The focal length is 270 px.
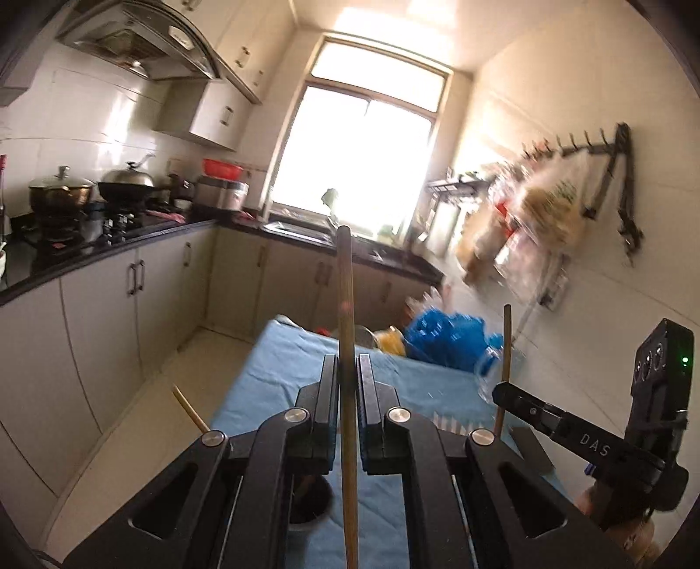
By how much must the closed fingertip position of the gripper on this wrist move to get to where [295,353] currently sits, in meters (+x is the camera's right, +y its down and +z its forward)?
(-0.114, 0.101, 0.449)

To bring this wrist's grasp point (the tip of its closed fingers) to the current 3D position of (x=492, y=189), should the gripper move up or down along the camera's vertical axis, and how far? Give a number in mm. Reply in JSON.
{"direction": "up", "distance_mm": 451}

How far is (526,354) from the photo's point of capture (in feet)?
2.430

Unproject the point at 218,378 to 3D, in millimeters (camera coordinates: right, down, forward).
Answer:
(-701, 466, 1296)

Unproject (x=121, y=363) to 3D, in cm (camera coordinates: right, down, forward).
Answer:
(-91.2, 28.7, 77.2)

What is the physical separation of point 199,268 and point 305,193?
3.450ft

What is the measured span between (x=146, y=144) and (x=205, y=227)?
27.10 inches

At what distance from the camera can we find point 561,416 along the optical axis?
10.6 cm

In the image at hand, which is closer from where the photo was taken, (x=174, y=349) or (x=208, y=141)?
(x=174, y=349)

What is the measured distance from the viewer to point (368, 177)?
77.79 inches

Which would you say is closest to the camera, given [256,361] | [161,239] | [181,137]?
[256,361]

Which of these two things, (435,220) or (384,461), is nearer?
(384,461)

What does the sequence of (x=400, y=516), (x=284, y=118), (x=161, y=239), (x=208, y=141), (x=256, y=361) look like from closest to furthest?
(x=400, y=516) → (x=256, y=361) → (x=161, y=239) → (x=208, y=141) → (x=284, y=118)

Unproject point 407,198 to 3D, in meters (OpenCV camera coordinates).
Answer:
(0.473, -0.750, 2.016)

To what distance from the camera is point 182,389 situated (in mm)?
1112

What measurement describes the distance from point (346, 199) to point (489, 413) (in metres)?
1.839

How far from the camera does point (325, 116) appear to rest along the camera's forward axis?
182.7 centimetres

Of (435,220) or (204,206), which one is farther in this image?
(435,220)

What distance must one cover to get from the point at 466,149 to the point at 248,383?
1946 millimetres

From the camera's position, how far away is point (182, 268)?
3.847 ft

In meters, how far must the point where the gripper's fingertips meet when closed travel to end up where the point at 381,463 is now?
0.068

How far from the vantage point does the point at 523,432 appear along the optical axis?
0.486 m

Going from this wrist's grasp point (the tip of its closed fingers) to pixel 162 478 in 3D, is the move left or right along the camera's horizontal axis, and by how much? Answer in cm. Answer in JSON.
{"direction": "left", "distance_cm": 4.7}

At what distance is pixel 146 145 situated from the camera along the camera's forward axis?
105.9 cm

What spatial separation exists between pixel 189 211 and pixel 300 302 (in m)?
0.905

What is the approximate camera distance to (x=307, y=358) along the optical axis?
1.888ft

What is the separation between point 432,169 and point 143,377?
7.556 ft
